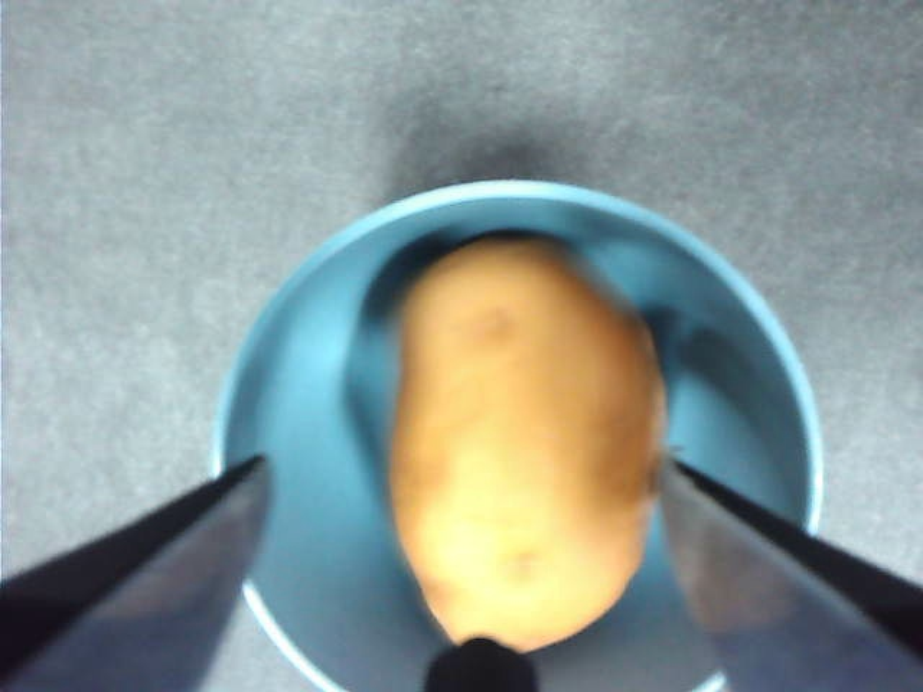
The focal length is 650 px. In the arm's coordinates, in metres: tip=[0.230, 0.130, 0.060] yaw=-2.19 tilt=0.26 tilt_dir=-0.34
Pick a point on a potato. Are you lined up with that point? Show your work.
Potato: pixel (522, 454)
Where the gripper would land: (472, 469)
Gap right in the picture ~ 0.010 m
Gap up in the picture ~ 0.007 m
Picture right, in the arm's axes = (cos(yaw), sin(yaw)) = (cos(-2.19), sin(-2.19)) = (-0.580, -0.814)
Picture up, in the arm's axes = (-sin(yaw), cos(yaw)) = (0.814, -0.580)
Move = gap right * picture right + gap up * picture up = 0.010 * (-0.580, -0.814) + 0.007 * (0.814, -0.580) = (0.000, -0.012) m
Target = tip + move = (0.230, 0.130) + (0.000, -0.012) = (0.230, 0.118) m
Length of the move = sqrt(0.000**2 + (-0.012)**2) = 0.012 m
Lined up (within 0.02 m)? 0.012 < 0.02, so yes
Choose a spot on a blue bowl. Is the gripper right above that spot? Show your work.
Blue bowl: pixel (310, 418)
Where the gripper would land: (472, 469)
Gap right in the picture ~ -0.041 m
Gap up in the picture ~ 0.004 m
Picture right, in the arm's axes = (cos(yaw), sin(yaw)) = (cos(-2.19), sin(-2.19)) = (-0.580, -0.814)
Picture up, in the arm's axes = (-sin(yaw), cos(yaw)) = (0.814, -0.580)
Move = gap right * picture right + gap up * picture up = -0.041 * (-0.580, -0.814) + 0.004 * (0.814, -0.580) = (0.027, 0.031) m
Target = tip + move = (0.230, 0.130) + (0.027, 0.031) = (0.257, 0.161) m
Length of the move = sqrt(0.027**2 + 0.031**2) = 0.041 m
Lined up (within 0.02 m)? 0.041 >= 0.02, so no
